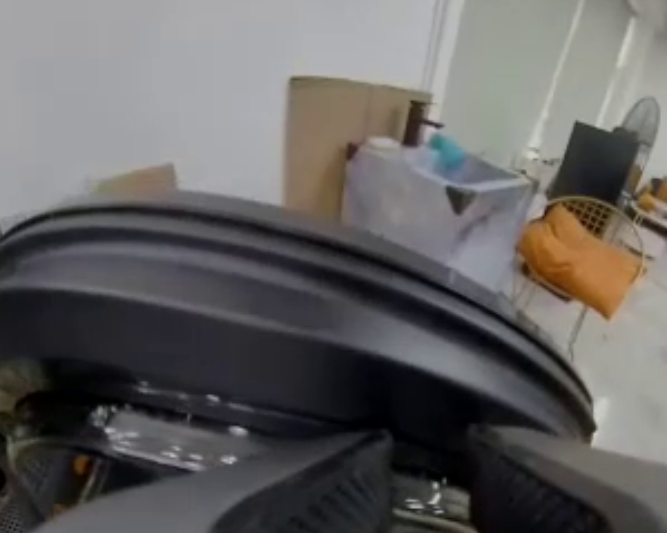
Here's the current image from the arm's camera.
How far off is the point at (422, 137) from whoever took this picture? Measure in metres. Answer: 1.194
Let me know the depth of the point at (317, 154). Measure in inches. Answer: 42.5
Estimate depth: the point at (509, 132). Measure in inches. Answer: 77.9
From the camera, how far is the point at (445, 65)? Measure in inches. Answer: 46.0
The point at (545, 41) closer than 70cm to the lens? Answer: no
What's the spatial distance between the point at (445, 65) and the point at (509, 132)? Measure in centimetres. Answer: 111.2
